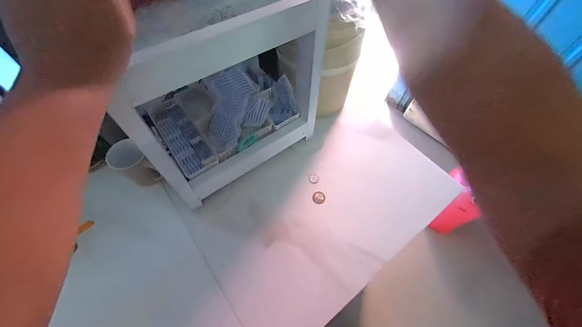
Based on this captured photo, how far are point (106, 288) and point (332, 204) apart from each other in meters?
0.478

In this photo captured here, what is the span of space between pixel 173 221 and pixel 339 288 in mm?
411

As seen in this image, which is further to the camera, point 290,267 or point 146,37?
point 290,267

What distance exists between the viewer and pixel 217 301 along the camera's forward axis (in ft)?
1.873

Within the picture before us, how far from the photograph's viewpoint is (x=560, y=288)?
0.556ft

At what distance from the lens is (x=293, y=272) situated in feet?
1.692

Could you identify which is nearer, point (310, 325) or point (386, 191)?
point (310, 325)

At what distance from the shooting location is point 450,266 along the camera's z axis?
1.848 feet

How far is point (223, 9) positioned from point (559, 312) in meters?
0.526

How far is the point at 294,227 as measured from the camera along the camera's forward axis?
1.847 feet

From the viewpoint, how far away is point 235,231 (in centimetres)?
54.5

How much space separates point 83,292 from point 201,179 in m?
0.277

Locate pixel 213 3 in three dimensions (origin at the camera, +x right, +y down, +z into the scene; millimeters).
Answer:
(-132, -273, 421)

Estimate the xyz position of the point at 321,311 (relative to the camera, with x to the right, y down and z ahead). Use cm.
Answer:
(5.8, 28.3, 47.1)

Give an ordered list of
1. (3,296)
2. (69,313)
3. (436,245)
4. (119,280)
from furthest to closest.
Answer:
(436,245), (119,280), (69,313), (3,296)

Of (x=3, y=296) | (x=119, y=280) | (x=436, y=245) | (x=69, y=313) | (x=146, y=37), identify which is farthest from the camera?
(x=436, y=245)

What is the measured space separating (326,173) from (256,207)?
18.9 cm

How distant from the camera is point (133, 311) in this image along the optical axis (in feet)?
1.569

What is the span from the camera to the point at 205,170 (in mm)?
528

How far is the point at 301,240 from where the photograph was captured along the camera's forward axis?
54.8 cm

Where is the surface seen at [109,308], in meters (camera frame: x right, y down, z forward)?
(-0.335, 0.269, 0.455)

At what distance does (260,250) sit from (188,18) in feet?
1.496

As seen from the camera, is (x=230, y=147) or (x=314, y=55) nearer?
(x=314, y=55)
